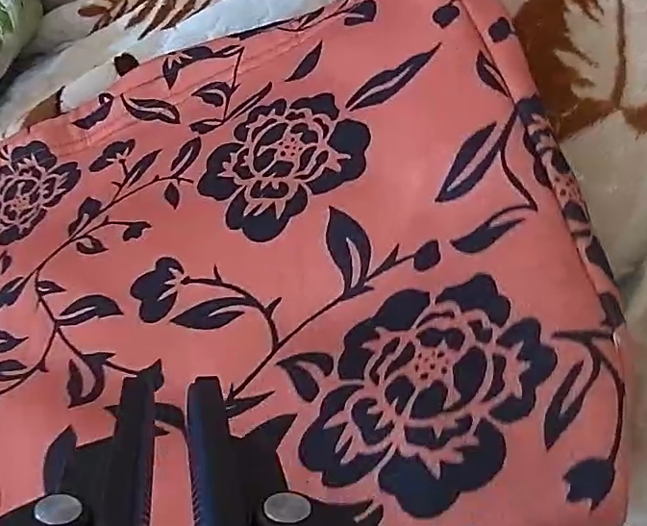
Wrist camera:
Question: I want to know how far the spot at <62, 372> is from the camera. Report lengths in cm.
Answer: 22.0 cm or so.

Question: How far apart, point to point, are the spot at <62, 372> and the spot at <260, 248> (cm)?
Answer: Best guess: 9.5 cm.

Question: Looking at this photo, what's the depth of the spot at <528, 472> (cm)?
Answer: Around 13.4 cm.

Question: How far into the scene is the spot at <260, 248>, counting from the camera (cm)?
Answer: It's roughly 22.5 cm from the lens.

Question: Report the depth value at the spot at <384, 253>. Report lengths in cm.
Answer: The depth is 19.7 cm.

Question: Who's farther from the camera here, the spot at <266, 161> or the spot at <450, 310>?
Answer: The spot at <266, 161> is the more distant one.

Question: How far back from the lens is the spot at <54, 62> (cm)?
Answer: Looks like 43.9 cm.

